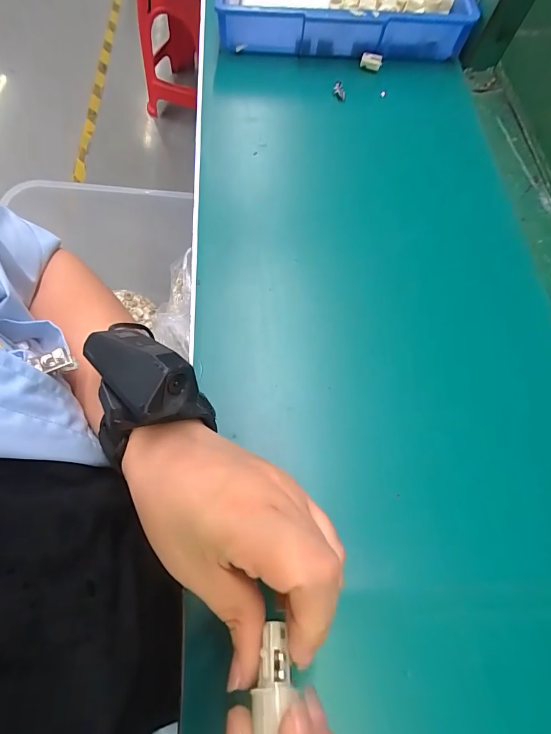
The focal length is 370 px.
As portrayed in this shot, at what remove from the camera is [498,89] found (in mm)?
435

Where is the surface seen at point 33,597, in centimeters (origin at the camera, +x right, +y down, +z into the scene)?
(-9.6, 9.1, 14.2)

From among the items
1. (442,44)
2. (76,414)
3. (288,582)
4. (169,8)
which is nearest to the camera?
(288,582)

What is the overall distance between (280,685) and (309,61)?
0.575 meters

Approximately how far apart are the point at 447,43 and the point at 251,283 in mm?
495

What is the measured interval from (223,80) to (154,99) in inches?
49.50

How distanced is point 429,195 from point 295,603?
1.897 feet

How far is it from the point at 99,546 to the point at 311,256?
61.5 centimetres

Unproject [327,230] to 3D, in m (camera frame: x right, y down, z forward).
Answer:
(0.088, -0.241, 0.636)

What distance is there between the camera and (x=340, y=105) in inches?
16.99

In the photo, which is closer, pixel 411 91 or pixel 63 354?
pixel 63 354

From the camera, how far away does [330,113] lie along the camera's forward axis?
44.7 centimetres

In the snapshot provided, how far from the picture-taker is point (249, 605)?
0.161 metres

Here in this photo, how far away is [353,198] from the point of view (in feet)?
1.884

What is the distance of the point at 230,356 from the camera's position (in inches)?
35.77

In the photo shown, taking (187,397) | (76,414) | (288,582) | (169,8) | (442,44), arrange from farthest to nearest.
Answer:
(169,8) → (442,44) → (76,414) → (187,397) → (288,582)

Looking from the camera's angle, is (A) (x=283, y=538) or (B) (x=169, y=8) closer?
(A) (x=283, y=538)

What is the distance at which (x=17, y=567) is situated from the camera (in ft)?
0.457

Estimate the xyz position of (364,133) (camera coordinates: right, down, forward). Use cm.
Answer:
(11.5, -30.7, 47.4)

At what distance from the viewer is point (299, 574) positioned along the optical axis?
5.11 inches

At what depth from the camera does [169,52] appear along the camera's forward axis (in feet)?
4.683

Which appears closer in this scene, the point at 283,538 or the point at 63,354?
the point at 283,538

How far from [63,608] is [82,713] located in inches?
2.13
